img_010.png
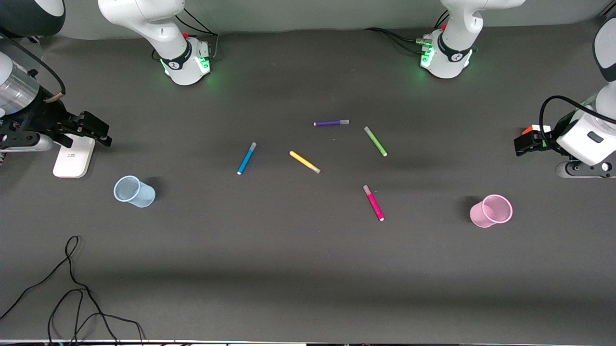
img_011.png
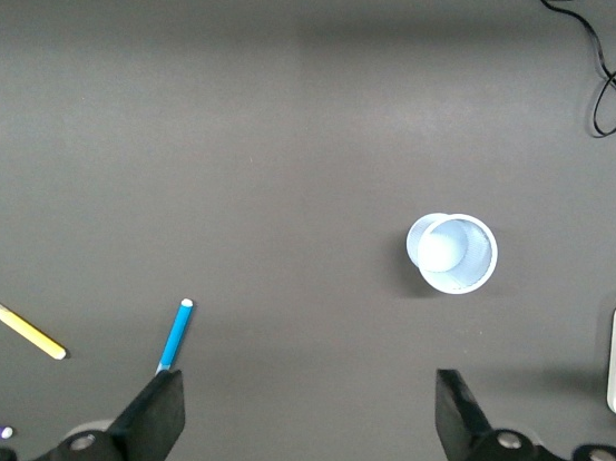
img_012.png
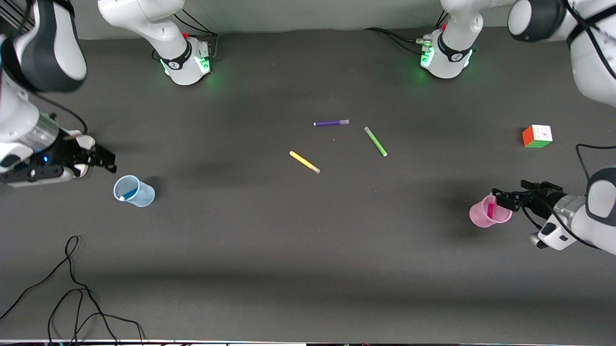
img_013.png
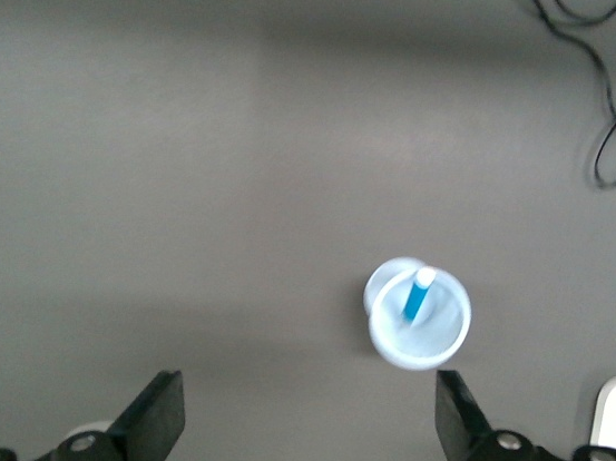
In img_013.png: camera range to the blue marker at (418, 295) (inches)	15.7
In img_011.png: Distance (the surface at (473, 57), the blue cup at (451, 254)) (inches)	10.1
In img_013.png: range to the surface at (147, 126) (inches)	19.1
